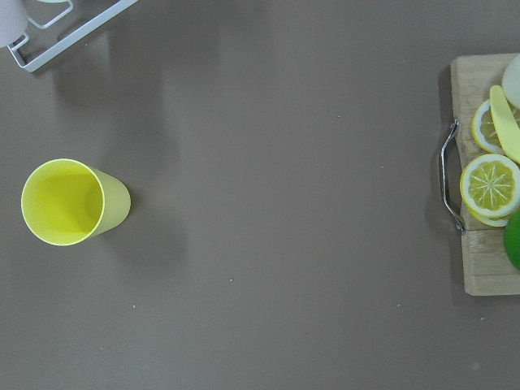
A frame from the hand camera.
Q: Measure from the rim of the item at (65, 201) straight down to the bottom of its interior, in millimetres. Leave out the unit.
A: 79
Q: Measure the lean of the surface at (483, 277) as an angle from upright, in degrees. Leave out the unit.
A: 89
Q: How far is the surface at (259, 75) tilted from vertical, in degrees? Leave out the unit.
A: 90
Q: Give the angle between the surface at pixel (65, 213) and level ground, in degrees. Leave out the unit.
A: 83
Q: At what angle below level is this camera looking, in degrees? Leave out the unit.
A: 86
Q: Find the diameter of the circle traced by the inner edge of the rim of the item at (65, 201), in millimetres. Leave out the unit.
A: 70
